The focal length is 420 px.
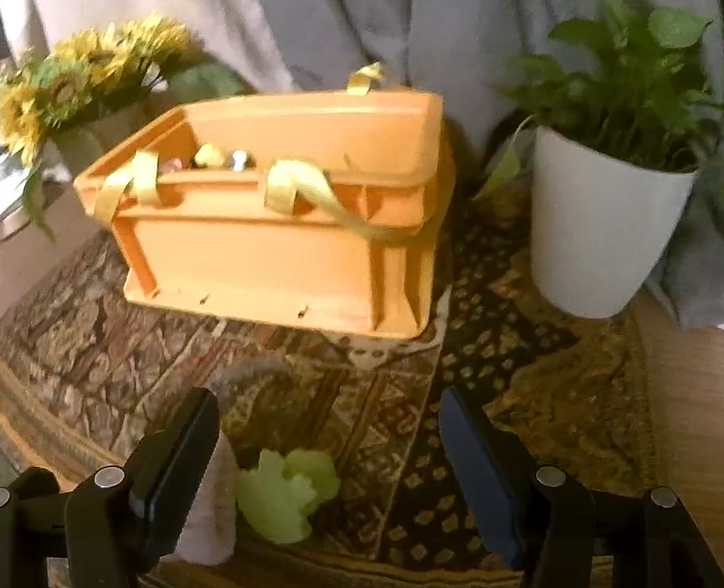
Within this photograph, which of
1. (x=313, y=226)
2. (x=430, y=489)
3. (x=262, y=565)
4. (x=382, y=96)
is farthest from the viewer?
(x=382, y=96)

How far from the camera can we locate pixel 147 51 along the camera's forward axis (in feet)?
1.197

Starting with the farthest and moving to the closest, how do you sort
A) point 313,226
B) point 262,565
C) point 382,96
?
1. point 382,96
2. point 313,226
3. point 262,565

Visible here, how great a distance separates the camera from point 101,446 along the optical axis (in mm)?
262

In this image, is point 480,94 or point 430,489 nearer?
point 430,489

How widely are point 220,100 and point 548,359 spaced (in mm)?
411

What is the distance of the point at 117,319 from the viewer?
1.200ft

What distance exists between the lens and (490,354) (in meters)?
0.317

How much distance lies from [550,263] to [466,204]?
0.153 meters

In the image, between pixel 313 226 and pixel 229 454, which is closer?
pixel 229 454

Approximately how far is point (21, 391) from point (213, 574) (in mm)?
266

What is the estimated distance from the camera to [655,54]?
17.5 cm

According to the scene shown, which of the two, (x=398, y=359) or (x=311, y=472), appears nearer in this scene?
(x=311, y=472)

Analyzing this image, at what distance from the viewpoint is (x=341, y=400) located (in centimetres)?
29.5

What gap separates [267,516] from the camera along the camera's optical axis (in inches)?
8.25

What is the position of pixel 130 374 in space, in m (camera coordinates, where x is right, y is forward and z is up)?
(-0.196, 0.315, -0.071)

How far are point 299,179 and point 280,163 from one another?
0.056 ft

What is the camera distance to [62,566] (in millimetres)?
185

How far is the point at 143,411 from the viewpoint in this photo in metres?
0.288

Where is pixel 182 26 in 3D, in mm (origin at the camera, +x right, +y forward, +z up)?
(-217, 406, 331)

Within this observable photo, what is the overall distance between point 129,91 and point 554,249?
0.484 m

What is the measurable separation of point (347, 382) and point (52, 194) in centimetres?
71.6

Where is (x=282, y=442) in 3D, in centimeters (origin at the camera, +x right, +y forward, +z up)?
(-5.3, 27.0, -10.1)
